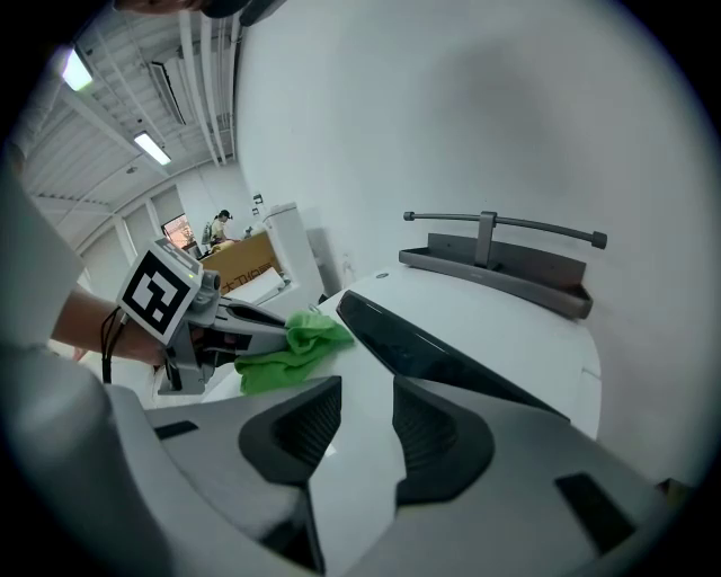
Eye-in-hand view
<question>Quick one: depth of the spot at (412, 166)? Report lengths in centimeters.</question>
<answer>Roughly 29.2 centimeters.</answer>
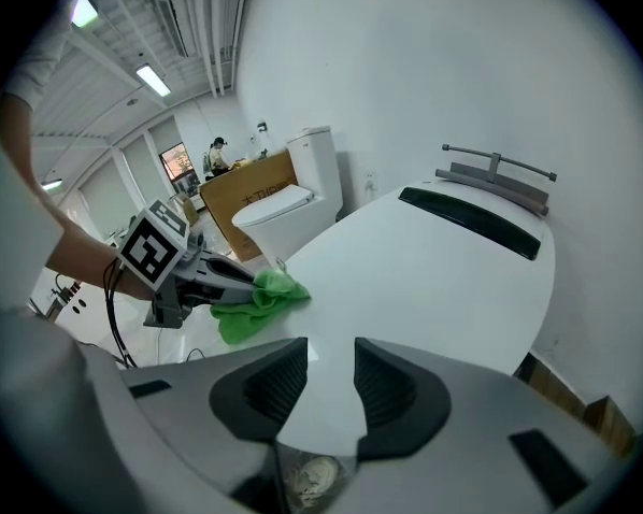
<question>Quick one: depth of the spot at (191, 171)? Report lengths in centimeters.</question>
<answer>Roughly 320.6 centimeters.</answer>
